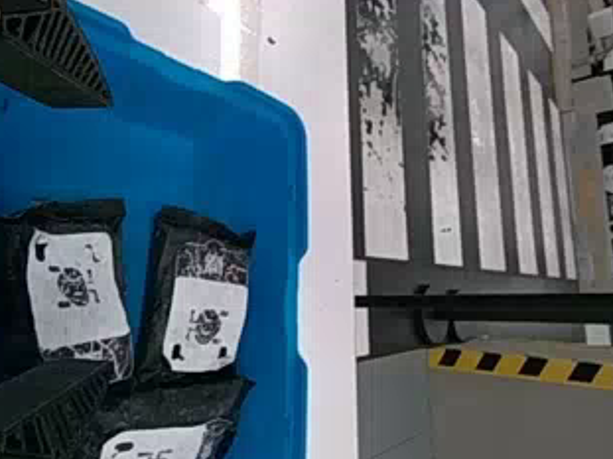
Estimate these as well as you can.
Report the depth difference of the spot at (x=479, y=229) with respect to the spot at (x=454, y=442).
Taking the spot at (x=454, y=442) as the reference, the spot at (x=479, y=229) is farther away by 0.92 meters.
Camera distance of the spot at (x=464, y=91)?
The distance between the lens and the spot at (x=464, y=91) is 3.19 meters.
depth from camera for the spot at (x=544, y=152)
Relative to the camera, the spot at (x=544, y=152) sits at a depth of 4.91 meters.
Roughly how far is the spot at (x=316, y=391) from the spot at (x=479, y=229) in the actual scene?
The vector from the spot at (x=316, y=391) to the spot at (x=479, y=229) has a length of 2.91 meters.
I want the one farther from the camera, the spot at (x=316, y=391) or the spot at (x=26, y=205).
Of the pair the spot at (x=316, y=391) and the spot at (x=26, y=205), the one farther out is the spot at (x=316, y=391).
How far is the spot at (x=42, y=253) from where the picture was taken?
From the viewpoint of this photo, the spot at (x=42, y=253) is 0.22 meters away.
